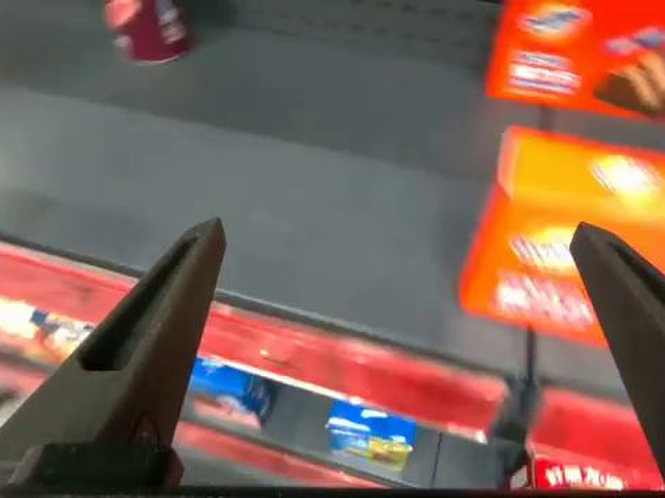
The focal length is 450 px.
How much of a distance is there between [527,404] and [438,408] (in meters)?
0.048

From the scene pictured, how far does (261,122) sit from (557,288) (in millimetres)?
254

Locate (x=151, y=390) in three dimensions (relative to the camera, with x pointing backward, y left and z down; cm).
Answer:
(-8.2, 3.1, 2.5)

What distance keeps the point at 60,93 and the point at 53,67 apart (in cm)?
4.5

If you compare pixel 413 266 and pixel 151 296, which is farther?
pixel 413 266

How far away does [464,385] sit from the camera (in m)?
0.239

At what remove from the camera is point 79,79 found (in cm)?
41.4

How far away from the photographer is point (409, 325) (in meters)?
0.254

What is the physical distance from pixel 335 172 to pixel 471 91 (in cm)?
14.7

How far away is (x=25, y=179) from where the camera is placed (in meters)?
0.348

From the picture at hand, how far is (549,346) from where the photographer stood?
0.782 ft

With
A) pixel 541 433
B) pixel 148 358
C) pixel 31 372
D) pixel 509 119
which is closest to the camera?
pixel 148 358

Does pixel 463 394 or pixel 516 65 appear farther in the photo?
pixel 516 65

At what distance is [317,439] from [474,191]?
1.392 feet

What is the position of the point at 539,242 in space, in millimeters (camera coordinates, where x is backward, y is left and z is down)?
(-195, -92, -3)

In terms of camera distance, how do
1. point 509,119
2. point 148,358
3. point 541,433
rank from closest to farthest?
point 148,358 < point 541,433 < point 509,119

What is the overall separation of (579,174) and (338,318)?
146 millimetres

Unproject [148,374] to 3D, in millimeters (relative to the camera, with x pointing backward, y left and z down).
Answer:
(-80, 31, 22)

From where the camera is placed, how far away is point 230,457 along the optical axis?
0.630m

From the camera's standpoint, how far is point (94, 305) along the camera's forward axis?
0.951 feet

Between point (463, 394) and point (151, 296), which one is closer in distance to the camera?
point (151, 296)

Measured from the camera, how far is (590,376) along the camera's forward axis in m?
0.227

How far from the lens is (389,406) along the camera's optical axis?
10.35 inches
